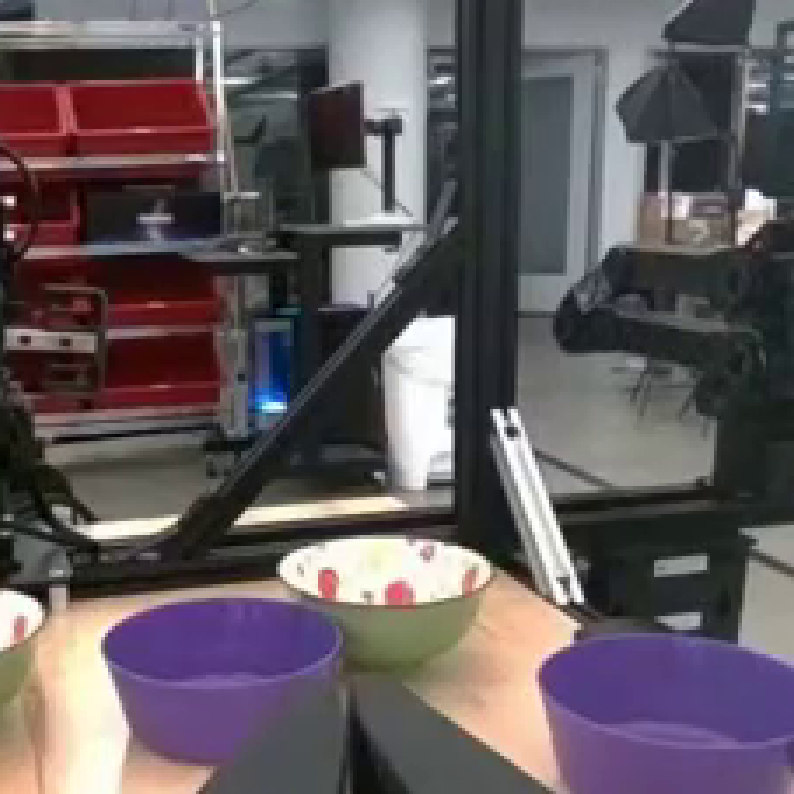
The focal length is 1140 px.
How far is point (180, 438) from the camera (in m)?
5.121
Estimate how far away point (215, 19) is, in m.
4.493
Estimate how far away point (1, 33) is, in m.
4.353
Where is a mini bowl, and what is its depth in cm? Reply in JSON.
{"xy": [386, 564], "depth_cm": 70.0}
